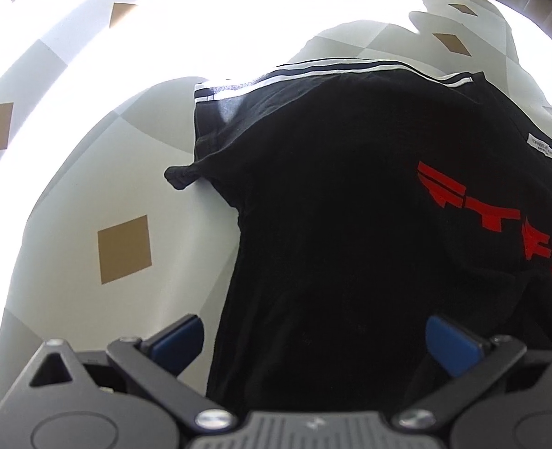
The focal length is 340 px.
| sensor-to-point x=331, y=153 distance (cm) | 22.0 |
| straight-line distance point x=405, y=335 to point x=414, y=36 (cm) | 32.7 |
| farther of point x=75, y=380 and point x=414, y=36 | point x=414, y=36 |
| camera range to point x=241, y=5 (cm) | 34.6 |
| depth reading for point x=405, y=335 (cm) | 16.8 |
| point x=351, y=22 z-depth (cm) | 35.2 |
